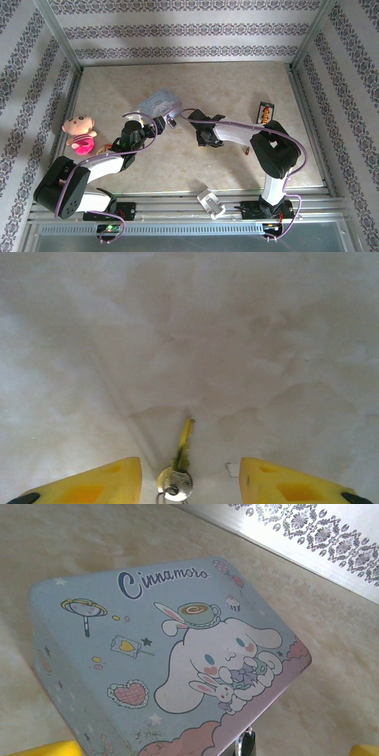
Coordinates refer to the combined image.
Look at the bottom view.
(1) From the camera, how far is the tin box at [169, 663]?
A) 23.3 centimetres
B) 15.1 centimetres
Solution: B
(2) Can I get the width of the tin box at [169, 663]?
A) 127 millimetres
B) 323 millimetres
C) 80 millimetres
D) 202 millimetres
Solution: A
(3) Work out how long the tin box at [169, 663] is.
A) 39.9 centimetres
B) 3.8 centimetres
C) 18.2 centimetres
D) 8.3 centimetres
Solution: C
